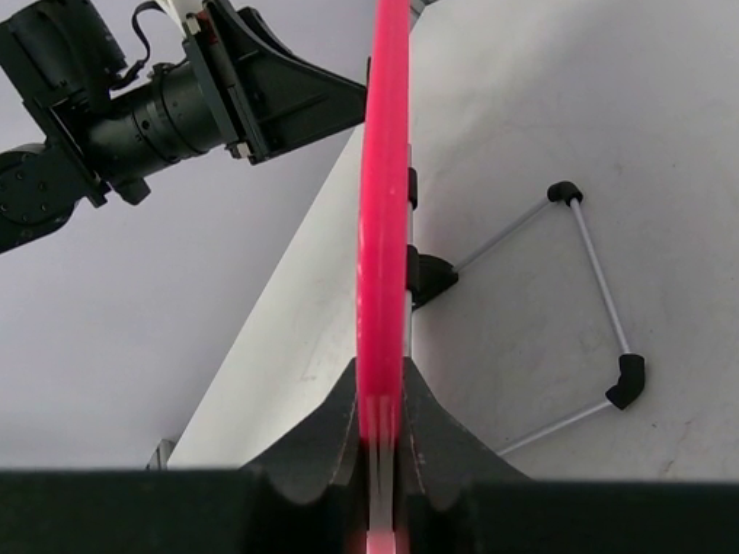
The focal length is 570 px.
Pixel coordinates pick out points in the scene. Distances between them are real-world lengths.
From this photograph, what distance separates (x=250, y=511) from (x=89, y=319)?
0.799 m

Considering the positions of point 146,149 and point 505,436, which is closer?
point 505,436

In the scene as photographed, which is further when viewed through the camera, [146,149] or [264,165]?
[264,165]

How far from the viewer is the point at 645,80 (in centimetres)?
34.0

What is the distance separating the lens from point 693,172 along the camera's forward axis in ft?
0.915

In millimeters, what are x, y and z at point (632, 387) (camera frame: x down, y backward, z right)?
(49, -246, 117)

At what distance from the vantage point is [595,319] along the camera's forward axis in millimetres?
285

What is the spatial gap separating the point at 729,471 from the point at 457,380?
0.555ft

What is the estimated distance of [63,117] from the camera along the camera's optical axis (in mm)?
381

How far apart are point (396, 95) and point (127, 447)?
836 mm

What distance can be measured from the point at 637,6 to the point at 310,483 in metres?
0.419

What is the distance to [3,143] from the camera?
0.663m

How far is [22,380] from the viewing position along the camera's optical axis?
73.3 centimetres

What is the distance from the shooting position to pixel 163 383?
2.627ft

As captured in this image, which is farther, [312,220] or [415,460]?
[312,220]

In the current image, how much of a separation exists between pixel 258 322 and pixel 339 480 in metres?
0.672

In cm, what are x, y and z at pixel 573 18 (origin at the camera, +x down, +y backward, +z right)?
(-20.1, -44.4, 15.9)

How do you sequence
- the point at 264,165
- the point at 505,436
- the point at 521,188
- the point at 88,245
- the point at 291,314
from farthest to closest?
the point at 264,165, the point at 88,245, the point at 291,314, the point at 521,188, the point at 505,436

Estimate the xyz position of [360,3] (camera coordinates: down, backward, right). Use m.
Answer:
(-0.365, -0.776, -0.012)

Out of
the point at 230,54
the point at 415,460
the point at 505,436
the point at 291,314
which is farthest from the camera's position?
the point at 291,314

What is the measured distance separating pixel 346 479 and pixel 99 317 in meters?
0.764

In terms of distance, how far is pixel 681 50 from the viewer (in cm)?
32.7

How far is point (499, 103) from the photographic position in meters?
0.475
